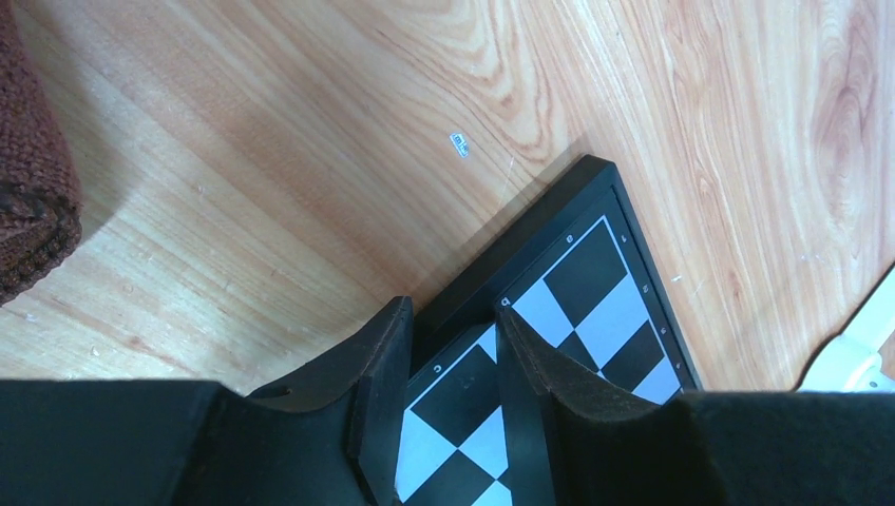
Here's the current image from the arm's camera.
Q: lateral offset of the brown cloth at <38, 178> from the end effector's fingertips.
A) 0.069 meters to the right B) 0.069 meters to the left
B
